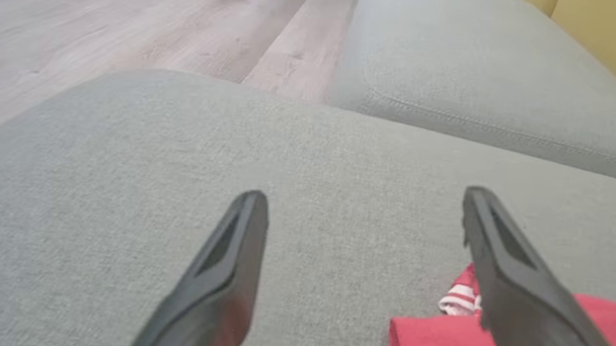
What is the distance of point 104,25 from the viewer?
1.523 meters

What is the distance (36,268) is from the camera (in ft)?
0.868

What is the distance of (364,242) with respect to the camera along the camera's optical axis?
1.045 ft

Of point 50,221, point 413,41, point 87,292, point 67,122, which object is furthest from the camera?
point 413,41

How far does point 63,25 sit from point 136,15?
25.6cm

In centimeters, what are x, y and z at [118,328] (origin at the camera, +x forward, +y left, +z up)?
(24.1, 8.7, -7.2)

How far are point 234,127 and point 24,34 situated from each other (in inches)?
47.21

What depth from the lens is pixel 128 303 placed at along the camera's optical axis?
0.832ft

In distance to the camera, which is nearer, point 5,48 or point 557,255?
point 557,255

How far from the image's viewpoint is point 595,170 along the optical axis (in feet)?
2.112

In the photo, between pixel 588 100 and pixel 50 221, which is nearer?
pixel 50 221

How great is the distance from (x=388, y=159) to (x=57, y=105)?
0.274 metres

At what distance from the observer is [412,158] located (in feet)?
1.404

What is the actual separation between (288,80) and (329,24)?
676 millimetres

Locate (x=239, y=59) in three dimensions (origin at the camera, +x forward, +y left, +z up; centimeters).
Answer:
(151.7, 20.2, 34.4)

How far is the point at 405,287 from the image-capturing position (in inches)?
11.36

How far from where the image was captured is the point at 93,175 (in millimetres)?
337

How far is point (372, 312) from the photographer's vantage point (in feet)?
0.883

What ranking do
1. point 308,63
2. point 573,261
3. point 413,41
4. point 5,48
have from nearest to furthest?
1. point 573,261
2. point 413,41
3. point 5,48
4. point 308,63

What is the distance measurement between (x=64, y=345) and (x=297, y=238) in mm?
133

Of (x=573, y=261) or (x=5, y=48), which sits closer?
(x=573, y=261)

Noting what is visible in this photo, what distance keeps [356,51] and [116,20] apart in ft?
3.410

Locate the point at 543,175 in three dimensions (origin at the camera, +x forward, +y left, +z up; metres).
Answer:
(0.458, -0.227, -0.003)
